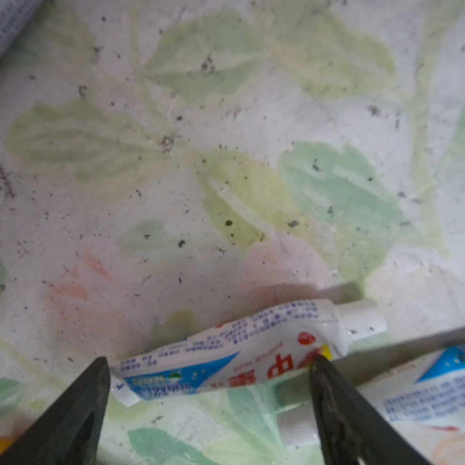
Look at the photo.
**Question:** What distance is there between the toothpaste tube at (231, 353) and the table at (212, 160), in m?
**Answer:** Somewhere around 0.06m.

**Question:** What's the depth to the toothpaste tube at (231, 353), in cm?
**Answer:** I'd say 9cm.

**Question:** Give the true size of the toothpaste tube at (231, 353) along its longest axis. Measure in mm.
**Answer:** Estimated 105mm.

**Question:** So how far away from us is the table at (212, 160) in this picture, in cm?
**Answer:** I'd estimate 9cm.

